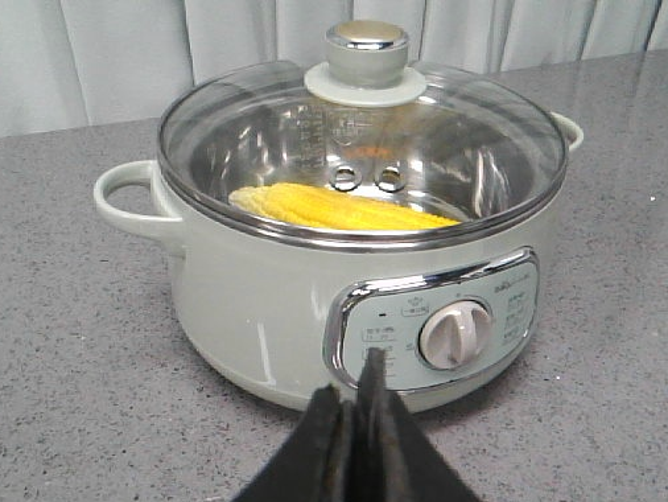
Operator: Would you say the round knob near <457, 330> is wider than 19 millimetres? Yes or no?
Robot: yes
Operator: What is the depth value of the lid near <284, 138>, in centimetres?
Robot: approximately 44.6 centimetres
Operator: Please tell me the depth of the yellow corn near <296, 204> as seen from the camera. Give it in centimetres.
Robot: approximately 40.9 centimetres
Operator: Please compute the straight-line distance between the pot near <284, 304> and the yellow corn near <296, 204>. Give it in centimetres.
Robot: approximately 11.0 centimetres
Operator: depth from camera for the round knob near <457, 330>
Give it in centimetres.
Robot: approximately 31.9 centimetres
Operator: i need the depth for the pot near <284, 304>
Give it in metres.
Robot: approximately 0.318 metres
